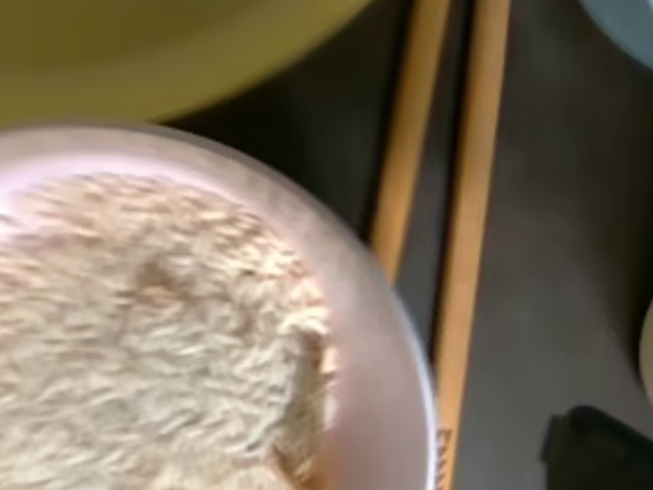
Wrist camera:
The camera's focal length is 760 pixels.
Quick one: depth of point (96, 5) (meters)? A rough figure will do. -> About 0.15 m.
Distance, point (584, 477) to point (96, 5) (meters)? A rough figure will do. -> About 0.12 m.
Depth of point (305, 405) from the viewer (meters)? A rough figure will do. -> About 0.16 m.
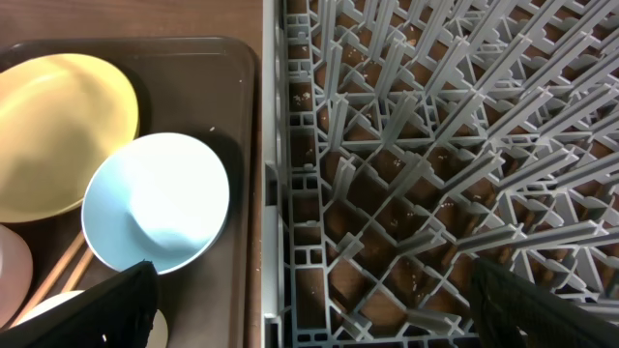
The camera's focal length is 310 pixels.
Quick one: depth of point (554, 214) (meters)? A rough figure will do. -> About 0.28 m.
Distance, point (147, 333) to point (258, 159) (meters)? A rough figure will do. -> About 0.23 m.
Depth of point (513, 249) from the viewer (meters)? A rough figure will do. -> About 0.28 m.
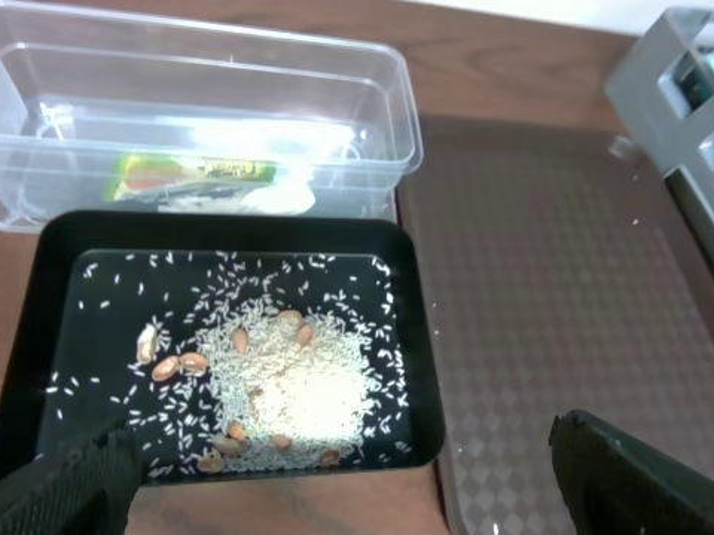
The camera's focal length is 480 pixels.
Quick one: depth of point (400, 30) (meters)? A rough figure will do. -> About 0.58 m.
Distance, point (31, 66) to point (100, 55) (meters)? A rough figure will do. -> About 0.06 m.
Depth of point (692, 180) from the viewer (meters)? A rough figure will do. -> About 0.50 m.
